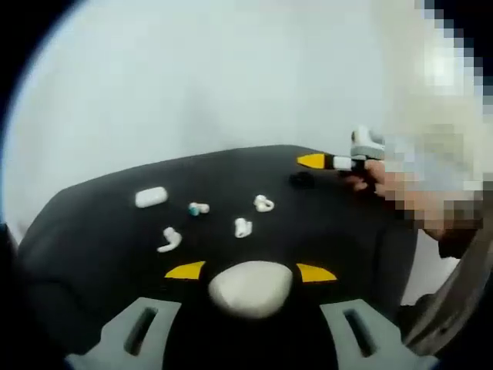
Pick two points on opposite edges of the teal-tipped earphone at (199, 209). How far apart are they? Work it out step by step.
Actual size ~ 3.0 cm
Opposite edges: (188, 209), (209, 209)
Size in pixels = 209 - 188 = 21 px
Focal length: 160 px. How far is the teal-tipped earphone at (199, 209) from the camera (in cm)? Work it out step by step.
Depth = focal length * actual size / size in pixels = 160 * 3.0 / 21 = 22.9 cm
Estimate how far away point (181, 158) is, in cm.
55.0
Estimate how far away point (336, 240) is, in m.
0.17
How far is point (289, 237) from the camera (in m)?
0.18
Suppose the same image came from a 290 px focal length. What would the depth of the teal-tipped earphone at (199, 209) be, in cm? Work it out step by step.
Depth = focal length * actual size / size in pixels = 290 * 3.0 / 21 = 41.4 cm
